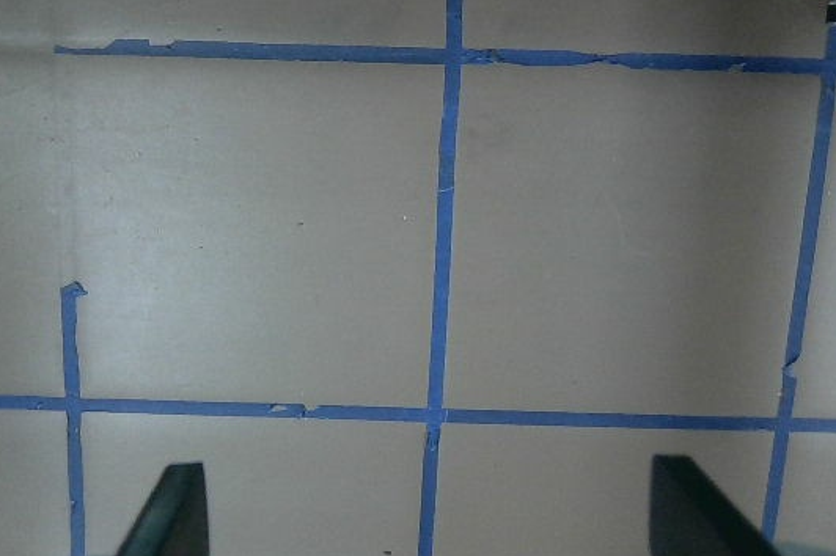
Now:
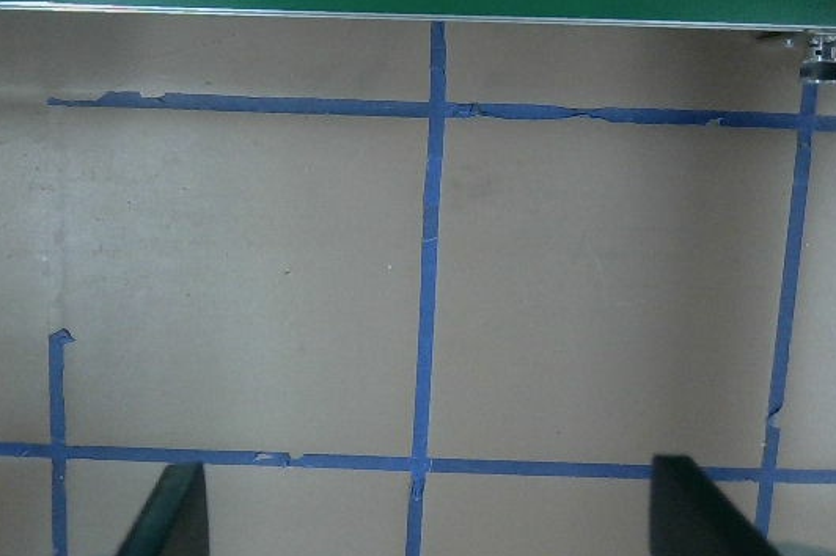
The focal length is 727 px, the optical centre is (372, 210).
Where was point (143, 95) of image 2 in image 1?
[152, 42]
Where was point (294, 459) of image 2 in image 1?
[309, 410]
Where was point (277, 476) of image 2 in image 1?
[292, 428]
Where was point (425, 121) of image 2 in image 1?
[441, 68]
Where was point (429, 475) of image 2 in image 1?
[445, 425]
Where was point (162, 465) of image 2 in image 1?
[177, 418]
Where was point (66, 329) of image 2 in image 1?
[78, 281]
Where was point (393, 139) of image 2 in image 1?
[408, 86]
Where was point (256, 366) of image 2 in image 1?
[271, 318]
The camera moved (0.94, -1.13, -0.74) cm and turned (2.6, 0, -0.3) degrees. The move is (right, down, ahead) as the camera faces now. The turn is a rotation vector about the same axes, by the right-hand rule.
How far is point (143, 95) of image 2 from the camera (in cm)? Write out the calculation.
In image 1: (152, 42)
Lens distortion: small
Without the rotation = (152, 42) rotated by (-2.6, 0, 0.3) degrees = (155, 75)
Parallax in y = 75 - 95 = -20 px
Pixels from centre = 75 - 210 = -135 px
Depth = (focal length * move down - pixels from centre * move ahead) / parallax = (727 * (-1.13) - (-135) * (-0.74)) / (-20) = (-821.51 - 99.9) / (-20) = -921.41 / (-20) = 46.1 cm
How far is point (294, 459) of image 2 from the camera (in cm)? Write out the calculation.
In image 1: (309, 410)
Lens distortion: small
Without the rotation = (309, 410) rotated by (-2.6, 0, 0.3) degrees = (307, 446)
Parallax in x = 307 - 294 = 13 px
Pixels from centre = 307 - 372 = -65 px
Depth = (focal length * move right - pixels from centre * move ahead) / parallax = (727 * 0.94 - (-65) * (-0.74)) / 13 = (683.38 - 48.1) / 13 = 635.28 / 13 = 48.9 cm
